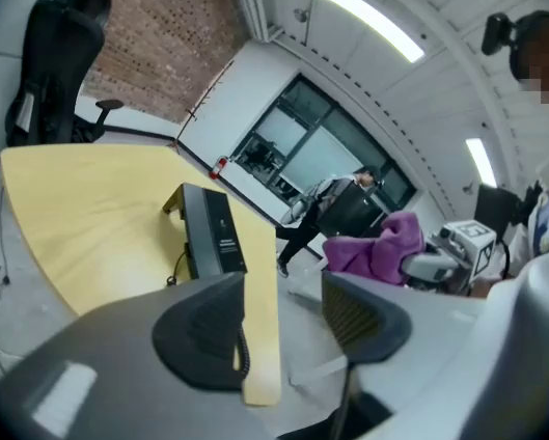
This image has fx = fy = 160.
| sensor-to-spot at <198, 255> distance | 0.23 m. |
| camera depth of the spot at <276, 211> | 2.80 m. |
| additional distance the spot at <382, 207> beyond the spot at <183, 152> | 0.53 m. |
